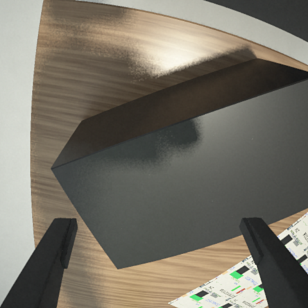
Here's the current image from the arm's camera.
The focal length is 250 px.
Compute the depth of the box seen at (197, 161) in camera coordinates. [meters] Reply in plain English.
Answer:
The distance from the camera to the box seen at (197, 161) is 0.156 m.
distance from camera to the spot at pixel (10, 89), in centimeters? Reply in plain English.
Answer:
The spot at pixel (10, 89) is at a depth of 79.6 cm.
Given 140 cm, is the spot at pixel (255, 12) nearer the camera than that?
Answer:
yes
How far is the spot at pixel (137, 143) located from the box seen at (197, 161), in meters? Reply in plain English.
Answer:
The actual distance between the spot at pixel (137, 143) and the box seen at (197, 161) is close to 0.039 m.
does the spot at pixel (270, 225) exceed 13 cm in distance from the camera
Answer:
yes
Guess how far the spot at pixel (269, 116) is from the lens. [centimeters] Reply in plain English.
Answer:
The estimated depth of the spot at pixel (269, 116) from the camera is 14.4 cm.
